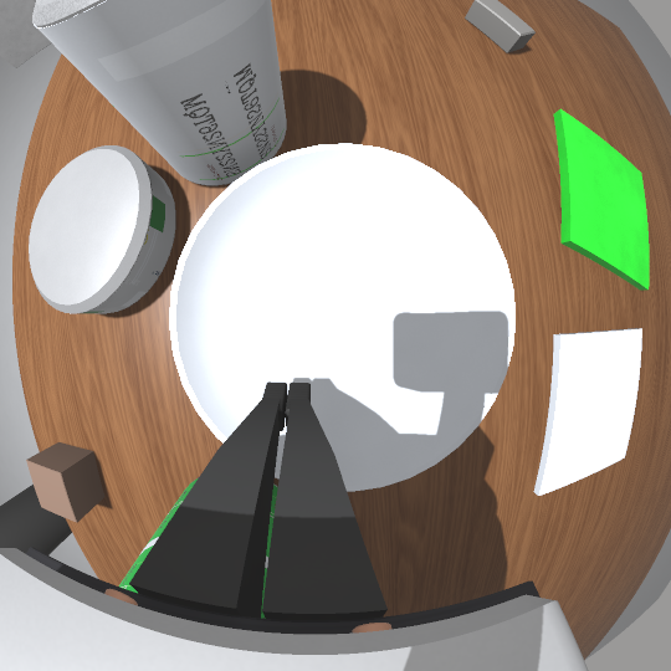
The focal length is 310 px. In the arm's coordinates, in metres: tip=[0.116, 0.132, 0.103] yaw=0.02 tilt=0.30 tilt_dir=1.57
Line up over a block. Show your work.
Block: at (495, 34)
Where the gripper would land: (293, 378)
Gap right in the image ≈ 0.141 m
Gap up in the image ≈ 0.253 m
Image right, in the arm's axes = (cos(yaw), sin(yaw)) = (cos(0.02), sin(0.02)) = (1.000, 0.020)
Image up, in the arm's axes = (-sin(yaw), cos(yaw)) = (-0.020, 1.000)
Move = gap right × image right + gap up × image up = 0.141 × (1.000, 0.020) + 0.253 × (-0.020, 1.000) = (0.136, 0.256) m
Goal = tip + move = (0.116, 0.132) + (0.136, 0.256) = (0.252, 0.388) m
Length of the move = √(0.136² + 0.256²) = 0.290 m
Lined up before moving (within 0.02 m)? 0.290 ≥ 0.02, so no
